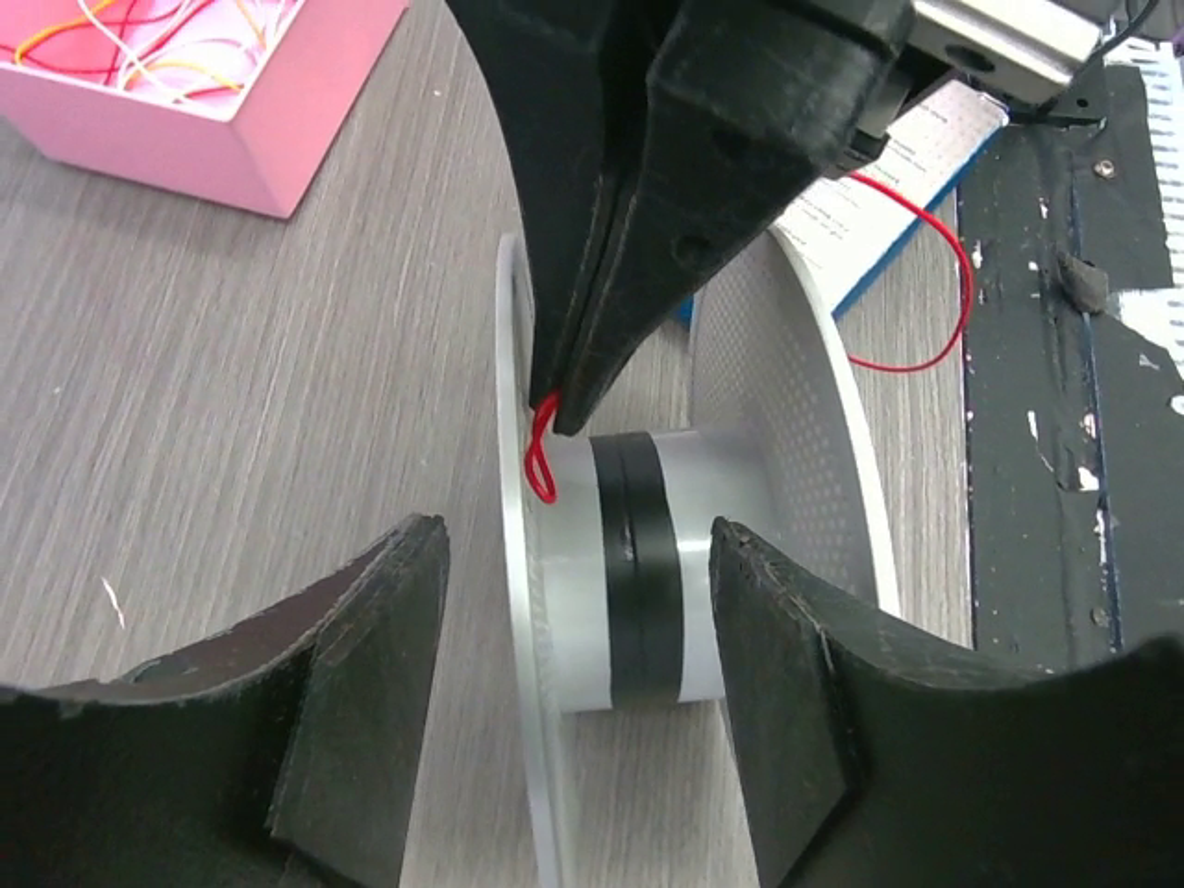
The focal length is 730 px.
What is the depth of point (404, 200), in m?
0.385
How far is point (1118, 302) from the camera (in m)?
0.361
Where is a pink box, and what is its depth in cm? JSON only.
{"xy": [248, 148], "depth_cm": 32.9}
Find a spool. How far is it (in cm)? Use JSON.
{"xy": [605, 565], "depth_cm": 18.1}
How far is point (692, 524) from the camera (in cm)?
18.7
